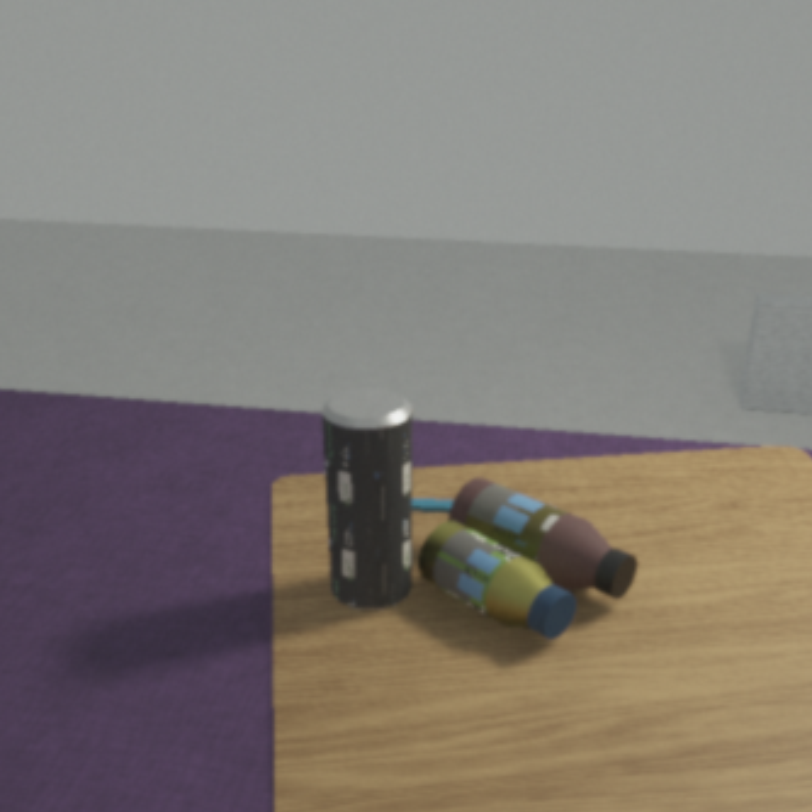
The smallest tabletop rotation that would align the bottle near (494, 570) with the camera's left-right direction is 47°.
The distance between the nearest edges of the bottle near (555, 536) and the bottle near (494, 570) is 0.2 in.
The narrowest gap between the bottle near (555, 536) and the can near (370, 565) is 1.7 in.
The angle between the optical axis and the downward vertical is 67°.
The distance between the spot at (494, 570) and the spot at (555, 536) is 2.1 in.
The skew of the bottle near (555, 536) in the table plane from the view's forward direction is 47°.
